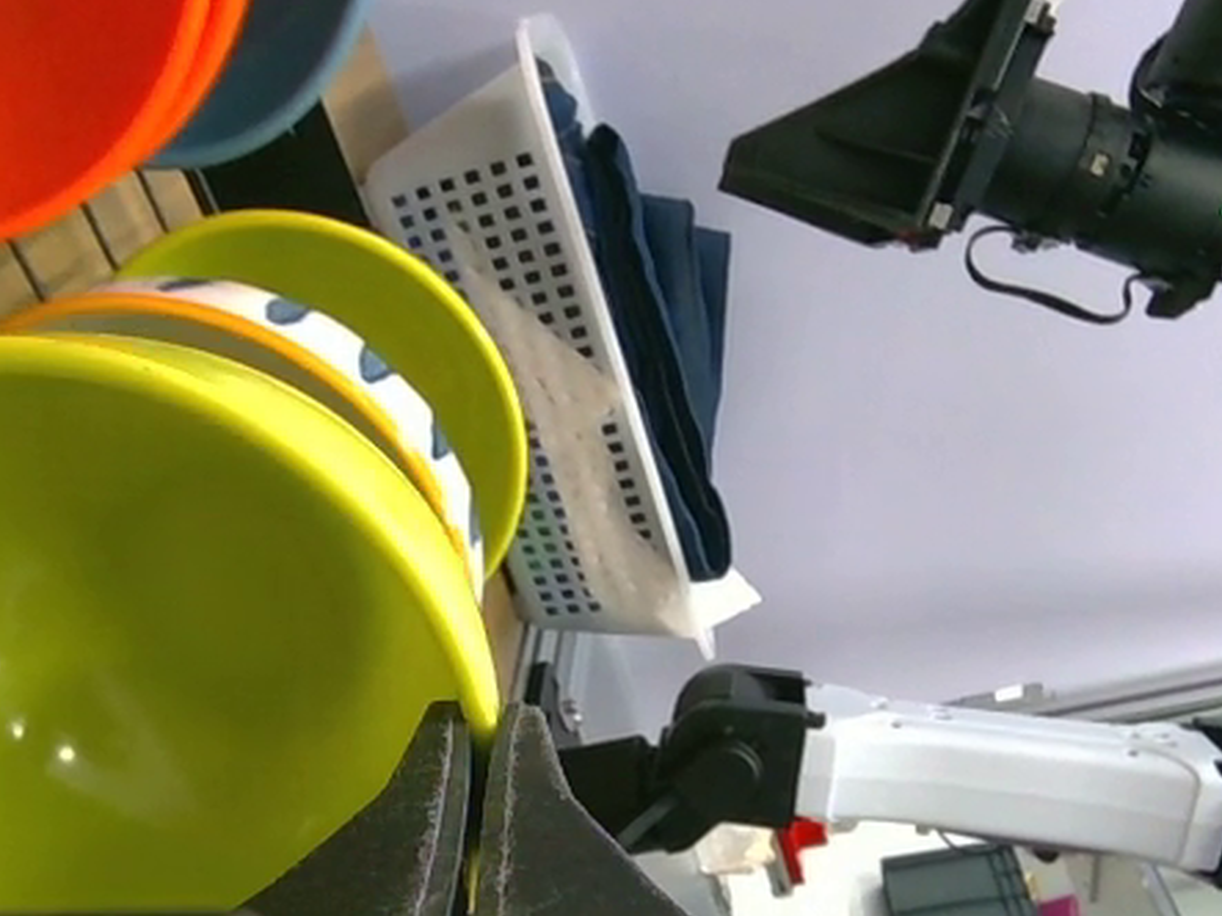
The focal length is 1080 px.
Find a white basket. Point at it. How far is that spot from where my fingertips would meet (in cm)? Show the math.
Where the fingertips would meet: pixel (490, 729), depth ~ 14.9 cm
White basket: pixel (470, 194), depth ~ 51.4 cm
Ahead = object depth - fingertip depth = 51.4 - 14.9 = 36.5 cm
Right of the fingertips ~ -2.5 cm
Down from the fingertips ~ -20.9 cm
Straight-line distance = sqrt(ahead**2 + right**2 + down**2) = sqrt(36.5**2 + (-2.5)**2 + (-20.9)**2) = 42.1 cm
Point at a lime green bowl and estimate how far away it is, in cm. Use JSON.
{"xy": [73, 622], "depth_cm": 17.6}
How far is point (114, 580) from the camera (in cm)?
17.6
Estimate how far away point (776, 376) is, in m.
0.774
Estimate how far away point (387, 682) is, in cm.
17.3
